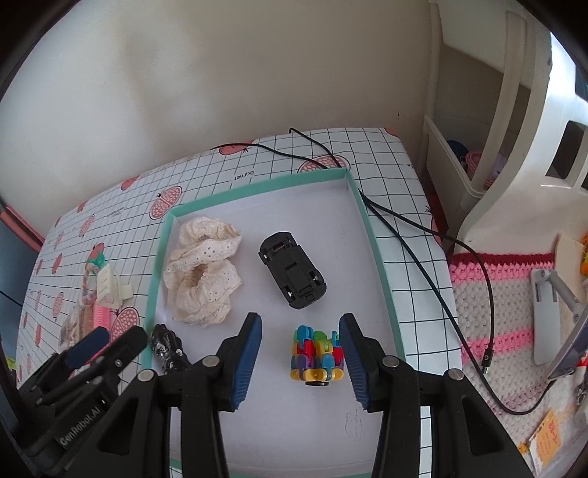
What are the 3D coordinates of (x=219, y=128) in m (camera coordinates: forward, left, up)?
(0.395, 0.164, 0.273)

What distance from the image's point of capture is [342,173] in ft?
0.779

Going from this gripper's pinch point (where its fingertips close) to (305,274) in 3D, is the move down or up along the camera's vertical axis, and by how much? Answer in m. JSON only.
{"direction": "up", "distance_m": 0.024}

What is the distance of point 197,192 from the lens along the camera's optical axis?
31.2 centimetres

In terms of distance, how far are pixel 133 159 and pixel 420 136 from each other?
0.690 m

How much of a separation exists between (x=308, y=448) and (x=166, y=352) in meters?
0.148

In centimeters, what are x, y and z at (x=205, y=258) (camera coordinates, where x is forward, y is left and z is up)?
(18.9, 8.2, 0.1)

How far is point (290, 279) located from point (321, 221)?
0.276 ft

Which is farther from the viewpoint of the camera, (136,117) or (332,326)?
(136,117)

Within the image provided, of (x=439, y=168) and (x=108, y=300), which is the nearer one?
(x=108, y=300)

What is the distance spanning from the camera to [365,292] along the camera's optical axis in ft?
0.633

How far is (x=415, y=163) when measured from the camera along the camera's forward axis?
40.9cm

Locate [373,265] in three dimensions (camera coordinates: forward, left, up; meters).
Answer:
(0.196, -0.068, -0.005)

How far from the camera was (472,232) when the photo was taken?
16.5cm

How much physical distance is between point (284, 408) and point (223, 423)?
0.202ft

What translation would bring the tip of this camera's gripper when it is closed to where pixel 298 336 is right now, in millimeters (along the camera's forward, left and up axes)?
(24, 1, -18)

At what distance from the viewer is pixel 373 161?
276mm

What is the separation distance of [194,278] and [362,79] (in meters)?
0.404

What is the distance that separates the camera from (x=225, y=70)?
0.926 ft

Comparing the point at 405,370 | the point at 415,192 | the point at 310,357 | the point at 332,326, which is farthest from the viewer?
the point at 415,192

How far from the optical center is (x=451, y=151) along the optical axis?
0.247 m

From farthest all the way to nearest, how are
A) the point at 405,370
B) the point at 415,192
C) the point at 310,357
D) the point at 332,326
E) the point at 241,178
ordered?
1. the point at 241,178
2. the point at 415,192
3. the point at 332,326
4. the point at 310,357
5. the point at 405,370

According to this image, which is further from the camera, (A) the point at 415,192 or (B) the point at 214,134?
(B) the point at 214,134

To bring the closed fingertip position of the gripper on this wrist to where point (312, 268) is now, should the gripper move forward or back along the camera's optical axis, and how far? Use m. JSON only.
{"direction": "forward", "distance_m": 0.057}

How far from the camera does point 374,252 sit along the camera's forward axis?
0.189 m

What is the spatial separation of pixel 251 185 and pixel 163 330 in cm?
18.2

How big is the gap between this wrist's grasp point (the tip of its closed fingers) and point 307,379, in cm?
4.4
